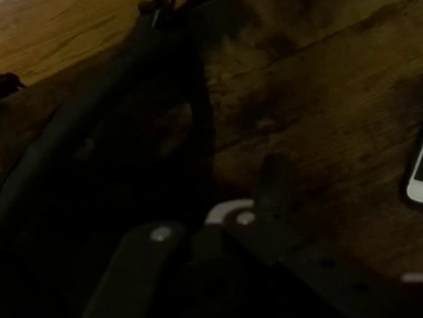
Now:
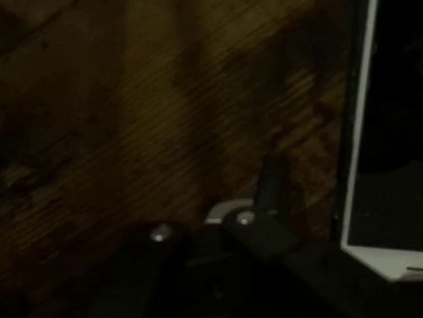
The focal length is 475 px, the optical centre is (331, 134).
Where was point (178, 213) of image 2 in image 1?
[346, 159]
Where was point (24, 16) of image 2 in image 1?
[296, 42]
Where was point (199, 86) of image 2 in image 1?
[377, 93]
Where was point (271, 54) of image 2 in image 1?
[420, 82]
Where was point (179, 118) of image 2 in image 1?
[362, 108]
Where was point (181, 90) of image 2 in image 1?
[367, 93]
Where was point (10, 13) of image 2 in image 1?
[288, 39]
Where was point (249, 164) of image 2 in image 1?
[393, 139]
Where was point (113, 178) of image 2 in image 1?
[317, 134]
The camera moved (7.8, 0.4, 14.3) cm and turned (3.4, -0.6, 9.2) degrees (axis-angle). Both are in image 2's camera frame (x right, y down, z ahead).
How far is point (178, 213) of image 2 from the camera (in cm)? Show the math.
Same point in image 1: (346, 159)
Lens distortion: small
Corrected for the turn = (346, 159) rotated by (-3.4, 0.6, -9.2) degrees = (357, 184)
Parallax in x = 357 - 178 = 179 px
Pixels from centre = 357 - 331 = 26 px
Depth = (focal length · move right - pixels from centre · move ahead) / parallax = (475 · 7.8 - 26 · 14.3) / 179 = (3705 - 371.8) / 179 = 3333.2 / 179 = 18.6 cm
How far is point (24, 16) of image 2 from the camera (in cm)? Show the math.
Same point in image 1: (296, 42)
Lens distortion: small
Corrected for the turn = (296, 42) rotated by (-3.4, 0.6, -9.2) degrees = (289, 77)
Parallax in x = 289 - 24 = 265 px
Pixels from centre = 289 - 331 = -42 px
Depth = (focal length · move right - pixels from centre · move ahead) / parallax = (475 · 7.8 - (-42) · 14.3) / 265 = (3705 - (-600.6)) / 265 = 4305.6 / 265 = 16.2 cm
